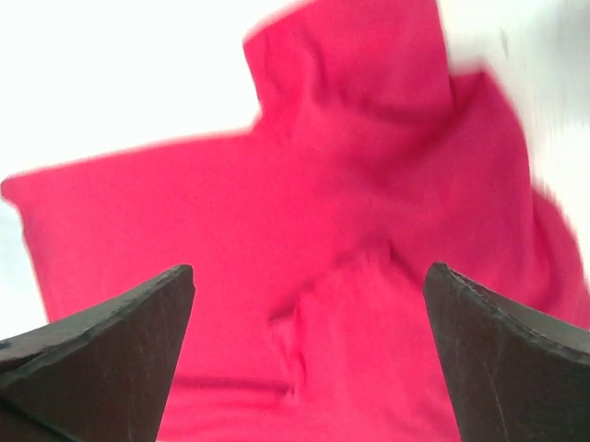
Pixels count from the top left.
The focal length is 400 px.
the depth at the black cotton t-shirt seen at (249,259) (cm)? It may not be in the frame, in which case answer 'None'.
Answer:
None
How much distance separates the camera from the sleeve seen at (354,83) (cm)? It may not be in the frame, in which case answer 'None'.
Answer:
around 29.3 centimeters
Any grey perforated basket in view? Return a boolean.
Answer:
false
